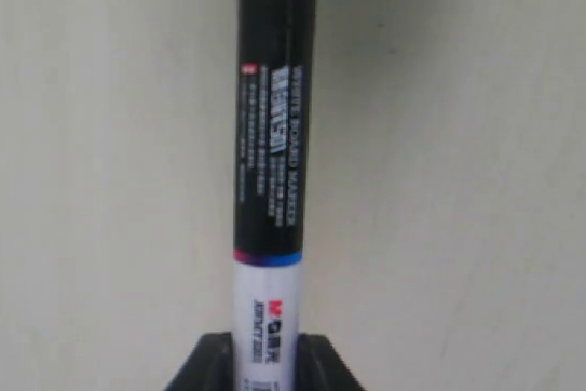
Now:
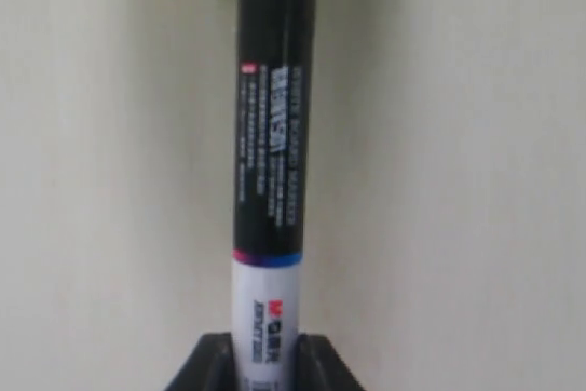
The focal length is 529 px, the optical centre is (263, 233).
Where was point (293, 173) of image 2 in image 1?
moved
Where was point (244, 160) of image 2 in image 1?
moved
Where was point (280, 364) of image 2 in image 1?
moved
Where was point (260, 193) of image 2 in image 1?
moved
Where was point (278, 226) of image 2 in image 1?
moved
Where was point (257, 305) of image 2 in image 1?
moved
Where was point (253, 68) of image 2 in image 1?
moved
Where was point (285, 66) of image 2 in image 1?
moved
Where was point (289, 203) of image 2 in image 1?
moved
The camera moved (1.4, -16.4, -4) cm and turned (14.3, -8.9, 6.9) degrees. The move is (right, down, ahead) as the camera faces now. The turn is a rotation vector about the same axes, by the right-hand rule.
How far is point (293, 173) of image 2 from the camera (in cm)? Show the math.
Same point in image 1: it moved, so can't triangulate
Estimated depth: about 9.6 cm
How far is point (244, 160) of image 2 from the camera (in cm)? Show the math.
Same point in image 1: it moved, so can't triangulate
Estimated depth: about 9.6 cm
